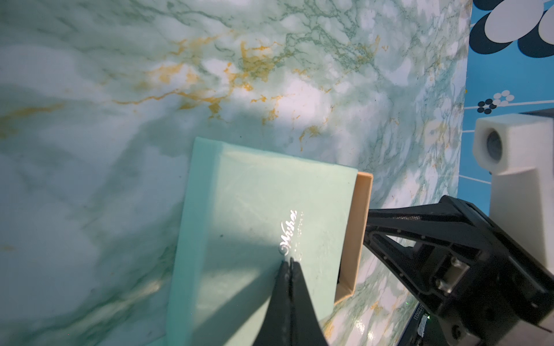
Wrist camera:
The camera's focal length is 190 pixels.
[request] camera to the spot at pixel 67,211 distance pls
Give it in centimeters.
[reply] The depth is 7.2 centimeters.
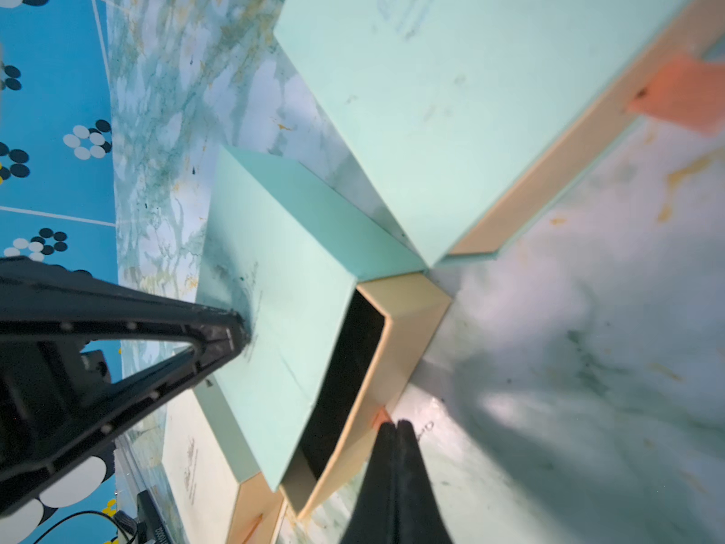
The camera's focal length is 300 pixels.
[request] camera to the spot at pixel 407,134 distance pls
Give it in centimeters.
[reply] The depth is 6.4 centimeters.
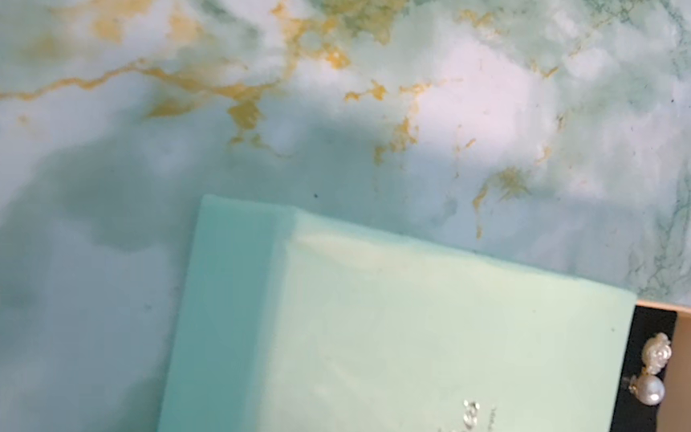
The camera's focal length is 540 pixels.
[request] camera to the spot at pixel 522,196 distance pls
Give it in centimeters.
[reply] The depth is 14.9 centimeters.
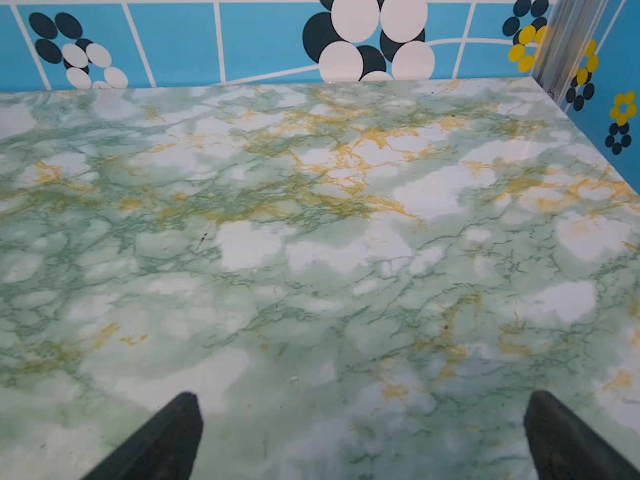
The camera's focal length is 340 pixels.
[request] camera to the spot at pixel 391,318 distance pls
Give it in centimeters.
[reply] The depth is 19.7 centimeters.
